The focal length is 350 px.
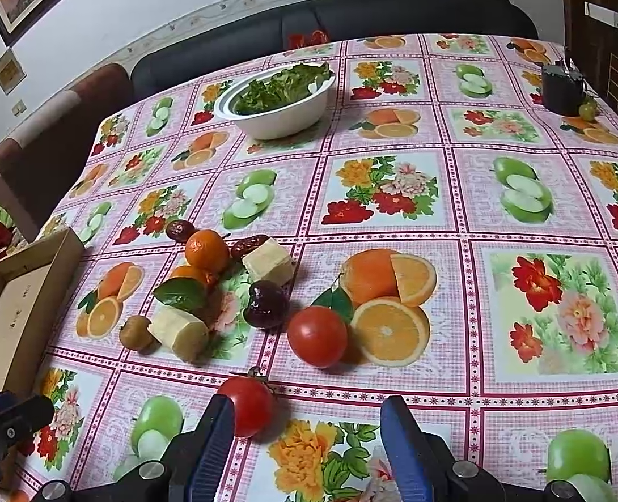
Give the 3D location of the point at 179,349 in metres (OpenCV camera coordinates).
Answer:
(-0.082, 0.060, 0.203)

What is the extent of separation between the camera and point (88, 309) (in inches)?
11.58

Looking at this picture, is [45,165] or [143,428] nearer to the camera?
[143,428]

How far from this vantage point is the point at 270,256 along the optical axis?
235 mm

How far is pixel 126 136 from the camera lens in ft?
1.83

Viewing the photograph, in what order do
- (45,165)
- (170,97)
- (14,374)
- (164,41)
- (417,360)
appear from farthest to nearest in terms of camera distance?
(164,41) → (45,165) → (170,97) → (14,374) → (417,360)

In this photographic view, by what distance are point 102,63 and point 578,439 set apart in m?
2.39

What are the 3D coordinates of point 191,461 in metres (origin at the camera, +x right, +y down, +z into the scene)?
(-0.030, 0.053, 0.074)

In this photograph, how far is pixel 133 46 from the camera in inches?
61.25

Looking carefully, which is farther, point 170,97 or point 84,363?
point 170,97

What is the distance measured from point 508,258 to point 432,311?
0.236ft

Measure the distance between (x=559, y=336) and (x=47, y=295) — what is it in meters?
0.44

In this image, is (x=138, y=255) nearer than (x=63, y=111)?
Yes

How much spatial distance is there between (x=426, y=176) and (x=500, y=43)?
1.274ft

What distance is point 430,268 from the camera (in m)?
0.23

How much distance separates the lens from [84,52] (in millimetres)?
1549

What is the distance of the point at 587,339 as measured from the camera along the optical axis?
6.19 inches

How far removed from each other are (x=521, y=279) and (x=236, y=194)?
27.1cm

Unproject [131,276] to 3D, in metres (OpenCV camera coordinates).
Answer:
(-0.171, 0.019, 0.308)

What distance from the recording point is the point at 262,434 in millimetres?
172

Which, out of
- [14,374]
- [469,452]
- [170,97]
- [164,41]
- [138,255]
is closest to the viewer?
[469,452]

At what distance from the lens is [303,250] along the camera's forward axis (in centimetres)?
26.9

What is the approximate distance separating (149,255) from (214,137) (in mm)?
222
